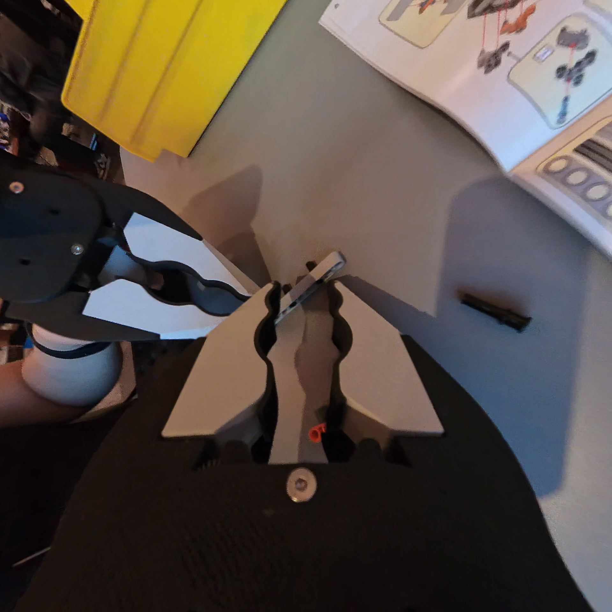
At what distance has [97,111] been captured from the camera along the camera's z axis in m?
0.212

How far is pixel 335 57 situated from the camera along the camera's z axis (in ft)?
0.562

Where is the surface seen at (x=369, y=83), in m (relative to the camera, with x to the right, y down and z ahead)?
(0.038, -0.134, 0.154)

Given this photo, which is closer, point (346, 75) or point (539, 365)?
point (539, 365)

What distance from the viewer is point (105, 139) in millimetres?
2698

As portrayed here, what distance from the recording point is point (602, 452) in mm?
87

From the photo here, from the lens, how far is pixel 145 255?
14.9cm

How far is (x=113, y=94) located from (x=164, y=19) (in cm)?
6.8

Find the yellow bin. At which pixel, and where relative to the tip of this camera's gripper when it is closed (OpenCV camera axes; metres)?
(159,69), offset (-0.117, -0.177, 0.054)

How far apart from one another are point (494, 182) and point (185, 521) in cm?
15.4

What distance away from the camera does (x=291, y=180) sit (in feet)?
0.609

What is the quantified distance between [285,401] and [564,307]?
0.147m

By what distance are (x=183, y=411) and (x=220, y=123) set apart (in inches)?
10.98

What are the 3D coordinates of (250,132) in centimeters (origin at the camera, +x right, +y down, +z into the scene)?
(-4.8, -14.9, 22.0)

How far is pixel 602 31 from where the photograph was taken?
86 mm

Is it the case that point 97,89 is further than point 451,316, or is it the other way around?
point 97,89

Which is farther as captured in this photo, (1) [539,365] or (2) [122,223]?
(2) [122,223]

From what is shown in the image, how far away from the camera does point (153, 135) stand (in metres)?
0.246
